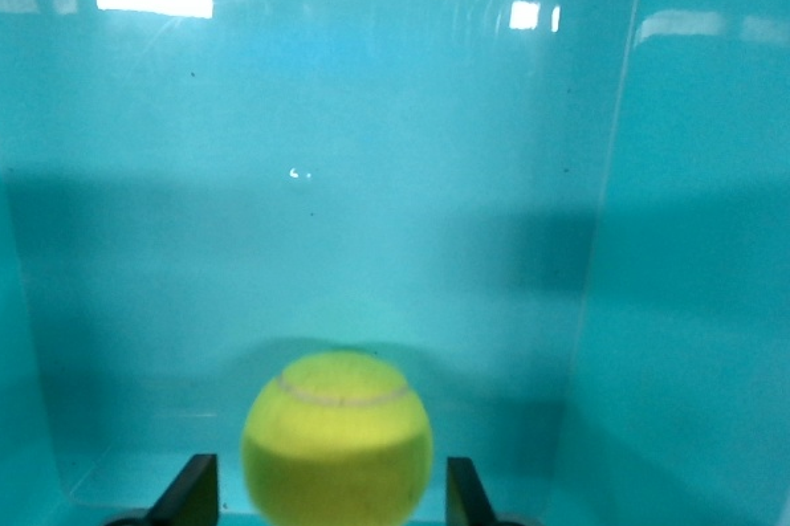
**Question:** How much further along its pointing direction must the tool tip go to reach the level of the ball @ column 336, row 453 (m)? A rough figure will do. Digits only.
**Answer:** 0.01

